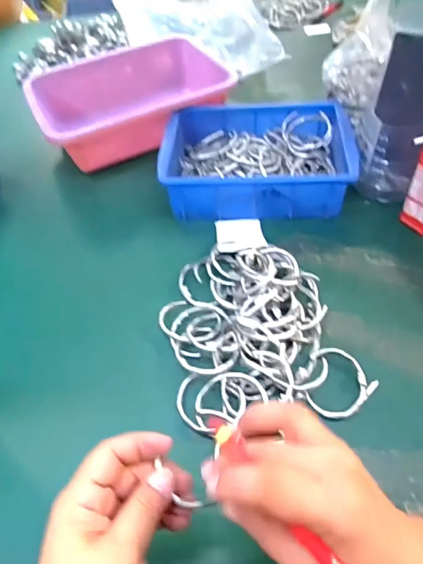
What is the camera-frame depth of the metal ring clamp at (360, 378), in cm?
39.0
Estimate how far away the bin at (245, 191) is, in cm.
55.8
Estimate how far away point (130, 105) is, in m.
0.623
